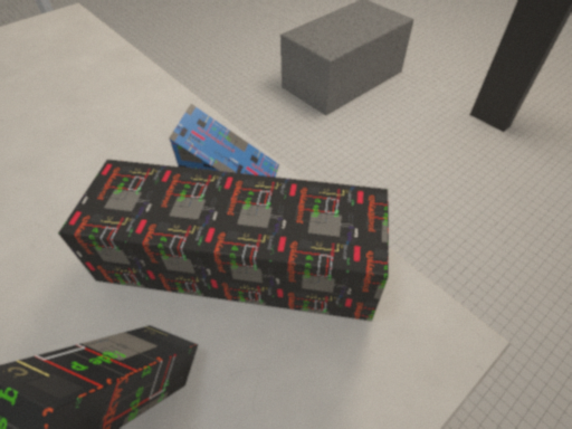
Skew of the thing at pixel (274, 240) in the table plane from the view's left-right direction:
9 degrees
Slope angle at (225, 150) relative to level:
37 degrees
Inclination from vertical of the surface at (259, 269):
0 degrees
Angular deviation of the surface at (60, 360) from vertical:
33 degrees
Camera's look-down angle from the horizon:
51 degrees
